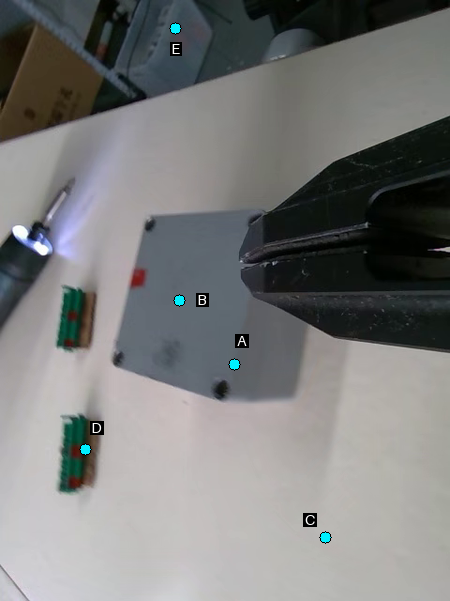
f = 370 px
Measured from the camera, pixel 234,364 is 14.1 cm away.
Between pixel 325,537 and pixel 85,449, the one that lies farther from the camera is pixel 85,449.
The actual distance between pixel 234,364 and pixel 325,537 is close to 9.1 cm.
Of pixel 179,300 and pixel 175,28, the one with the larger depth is pixel 175,28.
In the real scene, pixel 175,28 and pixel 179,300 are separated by 143.6 cm, point to point.
